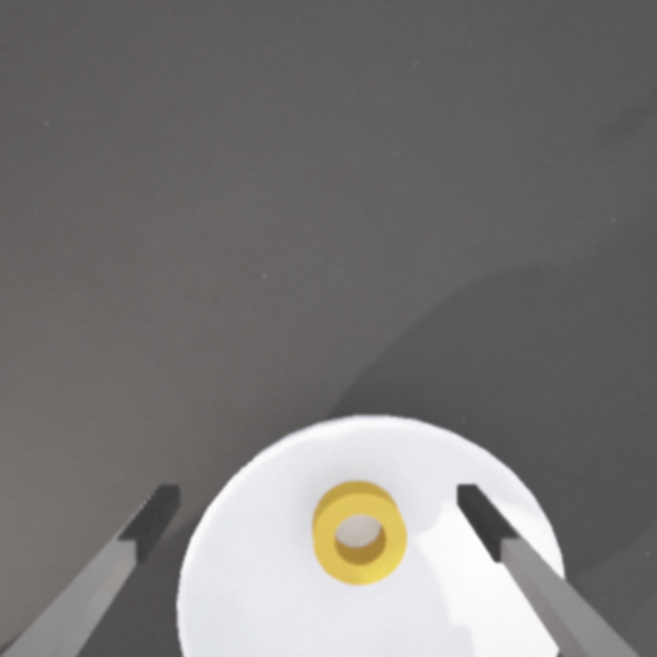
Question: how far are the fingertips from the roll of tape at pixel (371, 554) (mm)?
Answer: About 149 millimetres.

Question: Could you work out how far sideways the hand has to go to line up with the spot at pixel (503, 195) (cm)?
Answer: 11.7 centimetres right.

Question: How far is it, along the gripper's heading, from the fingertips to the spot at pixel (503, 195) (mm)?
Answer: About 133 millimetres.

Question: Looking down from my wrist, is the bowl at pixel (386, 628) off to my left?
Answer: No.

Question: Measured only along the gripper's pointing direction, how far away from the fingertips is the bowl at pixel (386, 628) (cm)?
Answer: About 11.6 centimetres.

